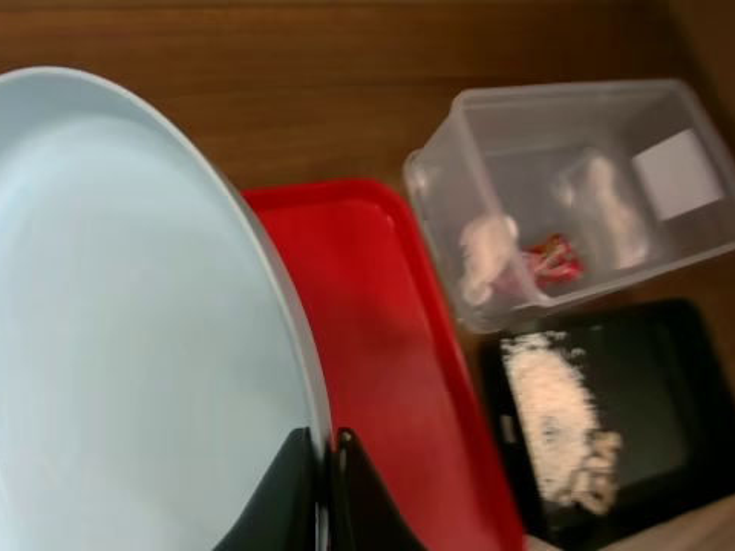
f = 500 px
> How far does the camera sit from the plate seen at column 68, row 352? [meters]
0.161 m
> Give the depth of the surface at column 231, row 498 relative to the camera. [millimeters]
130 mm
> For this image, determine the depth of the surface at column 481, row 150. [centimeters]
51.7 cm
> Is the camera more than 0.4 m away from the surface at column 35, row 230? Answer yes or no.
No
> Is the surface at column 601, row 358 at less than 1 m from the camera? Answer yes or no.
Yes
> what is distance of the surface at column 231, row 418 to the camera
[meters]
0.131 m
